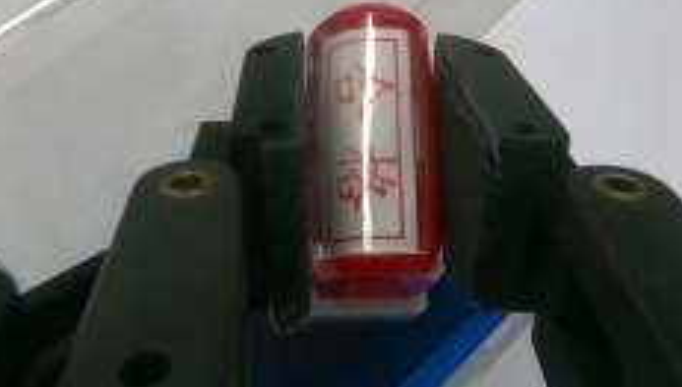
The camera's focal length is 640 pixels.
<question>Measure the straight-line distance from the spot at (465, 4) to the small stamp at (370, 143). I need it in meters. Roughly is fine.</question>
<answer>0.17</answer>
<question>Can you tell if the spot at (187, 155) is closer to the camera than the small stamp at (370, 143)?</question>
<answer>Nope</answer>
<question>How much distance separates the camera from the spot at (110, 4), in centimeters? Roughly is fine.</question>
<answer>25</answer>
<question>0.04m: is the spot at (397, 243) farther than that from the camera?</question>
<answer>Yep</answer>
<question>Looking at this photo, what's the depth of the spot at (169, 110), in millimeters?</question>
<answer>232</answer>
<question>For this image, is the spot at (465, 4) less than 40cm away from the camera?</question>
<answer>Yep</answer>
